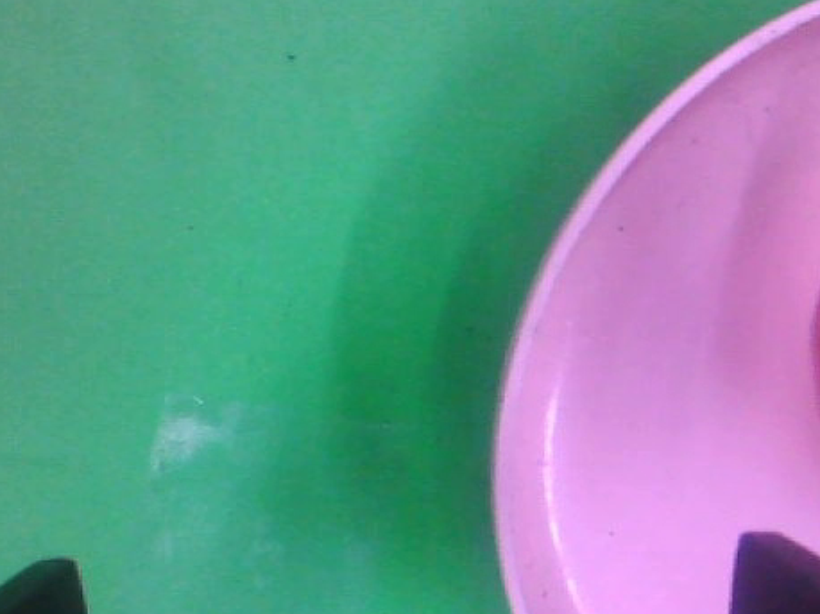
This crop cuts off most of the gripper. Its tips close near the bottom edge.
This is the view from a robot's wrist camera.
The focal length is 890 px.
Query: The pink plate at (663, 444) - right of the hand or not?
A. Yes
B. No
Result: A.
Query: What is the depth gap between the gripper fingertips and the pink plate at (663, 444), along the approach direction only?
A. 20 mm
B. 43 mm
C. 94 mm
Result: C.
